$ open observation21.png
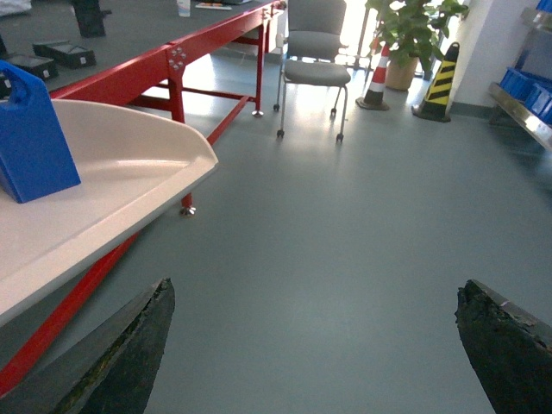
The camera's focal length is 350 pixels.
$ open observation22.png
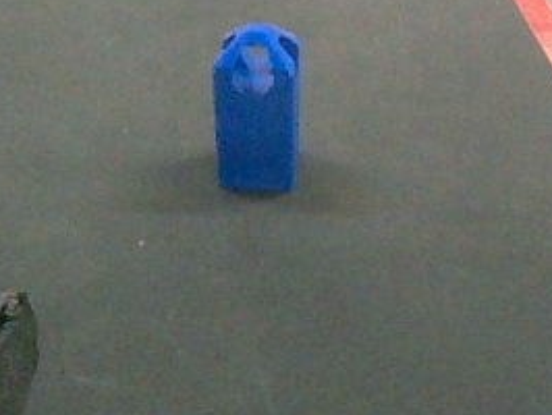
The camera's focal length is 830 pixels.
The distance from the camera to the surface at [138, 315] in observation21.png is 8.1 centimeters.
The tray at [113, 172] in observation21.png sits 29.1 centimeters from the camera.
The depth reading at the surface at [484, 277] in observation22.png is 43.9 centimeters.
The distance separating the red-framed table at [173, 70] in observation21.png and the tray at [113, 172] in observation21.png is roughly 113.6 centimeters.
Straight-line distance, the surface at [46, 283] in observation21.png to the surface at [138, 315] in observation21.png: 12.8 centimeters.
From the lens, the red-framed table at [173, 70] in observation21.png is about 127.6 centimeters away.
